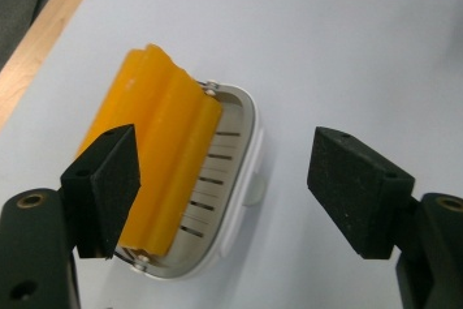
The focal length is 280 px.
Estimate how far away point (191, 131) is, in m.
0.183
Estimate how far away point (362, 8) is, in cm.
25.6
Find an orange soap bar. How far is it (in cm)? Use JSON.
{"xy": [156, 99], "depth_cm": 16.8}
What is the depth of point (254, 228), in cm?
20.7
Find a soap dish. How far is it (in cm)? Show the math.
Location: (229, 188)
Edge pixels: (161, 279), (252, 100)
Apparent span = √((252 - 161)² + (279 - 100)²) = 201 px
Real span ≈ 12.1 cm
Depth = focal length · real span / apparent span = 280 · 12.1 / 201 = 16.9 cm
